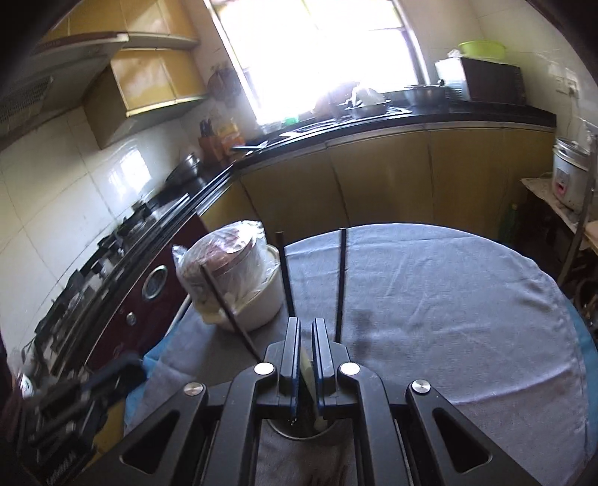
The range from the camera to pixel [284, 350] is 9.1 centimetres.
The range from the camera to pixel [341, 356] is 9.2 centimetres.
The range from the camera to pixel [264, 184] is 99.9 centimetres.
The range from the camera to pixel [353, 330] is 33.4 centimetres.
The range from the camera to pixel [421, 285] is 34.8 centimetres.
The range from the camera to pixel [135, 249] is 51.3 centimetres.
